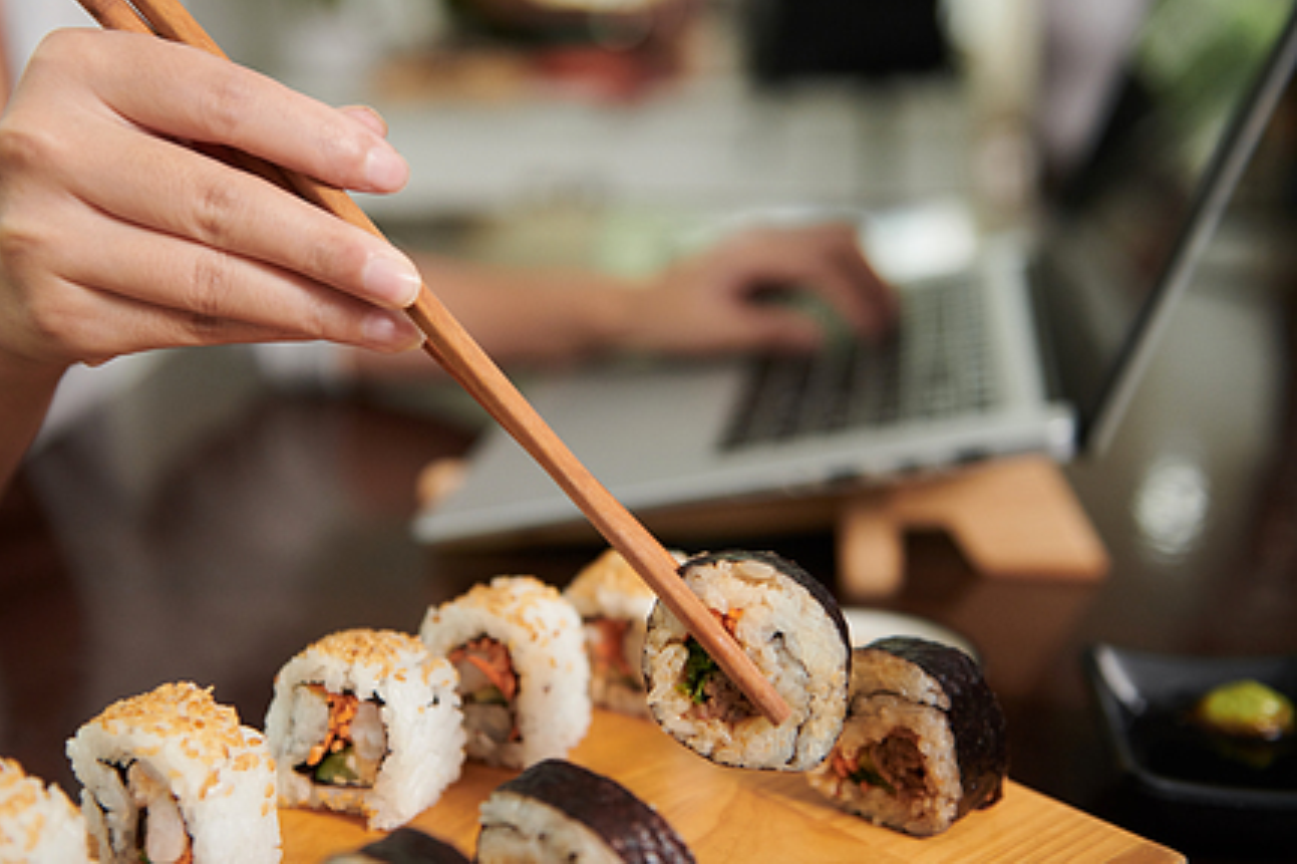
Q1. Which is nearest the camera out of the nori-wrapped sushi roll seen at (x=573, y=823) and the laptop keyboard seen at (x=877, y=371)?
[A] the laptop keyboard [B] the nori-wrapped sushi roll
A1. B

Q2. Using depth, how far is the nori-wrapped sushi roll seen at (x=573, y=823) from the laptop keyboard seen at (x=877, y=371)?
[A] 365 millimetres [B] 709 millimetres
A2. A

